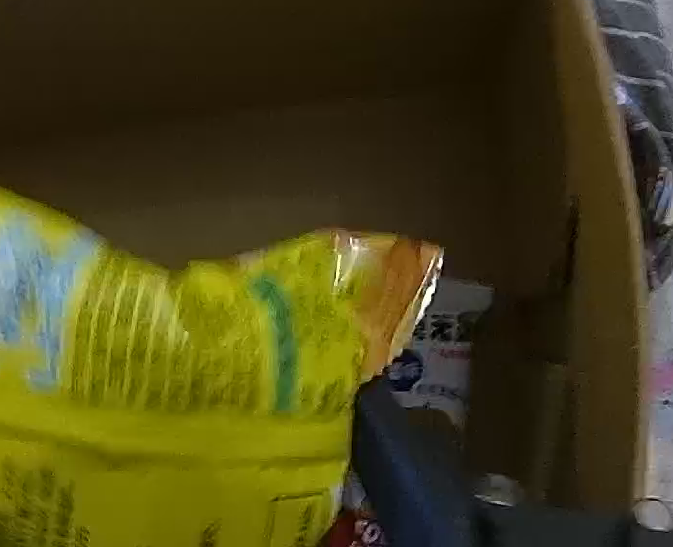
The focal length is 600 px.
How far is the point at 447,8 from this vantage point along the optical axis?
14.9 centimetres

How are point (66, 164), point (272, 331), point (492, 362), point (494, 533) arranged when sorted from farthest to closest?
point (66, 164)
point (492, 362)
point (272, 331)
point (494, 533)

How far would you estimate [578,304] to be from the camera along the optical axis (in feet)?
0.429

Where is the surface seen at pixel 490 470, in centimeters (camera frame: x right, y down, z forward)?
(5.2, 6.1, 17.9)

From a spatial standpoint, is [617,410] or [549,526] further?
[617,410]

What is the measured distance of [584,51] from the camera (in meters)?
0.106

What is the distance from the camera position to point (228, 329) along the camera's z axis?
0.096m

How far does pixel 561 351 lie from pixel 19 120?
19.3cm

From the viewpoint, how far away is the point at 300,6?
0.143 m

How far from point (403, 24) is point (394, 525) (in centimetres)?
12.6

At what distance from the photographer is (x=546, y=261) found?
15.4cm

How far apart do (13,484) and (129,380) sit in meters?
0.027

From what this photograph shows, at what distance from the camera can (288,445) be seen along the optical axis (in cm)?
10.0

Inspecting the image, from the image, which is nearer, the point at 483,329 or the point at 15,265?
the point at 15,265

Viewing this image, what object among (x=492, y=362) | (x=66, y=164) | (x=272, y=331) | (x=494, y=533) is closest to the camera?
(x=494, y=533)

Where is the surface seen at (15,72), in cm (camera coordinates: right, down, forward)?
(-9.4, -6.1, 15.3)

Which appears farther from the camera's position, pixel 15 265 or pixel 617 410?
pixel 617 410

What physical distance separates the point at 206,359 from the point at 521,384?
4.79 inches

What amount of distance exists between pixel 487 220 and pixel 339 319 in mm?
102

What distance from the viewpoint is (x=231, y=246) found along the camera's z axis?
0.204 m

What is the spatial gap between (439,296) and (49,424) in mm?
129

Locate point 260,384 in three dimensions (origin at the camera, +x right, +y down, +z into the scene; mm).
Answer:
(-12, 18, 97)

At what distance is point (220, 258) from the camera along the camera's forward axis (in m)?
0.204
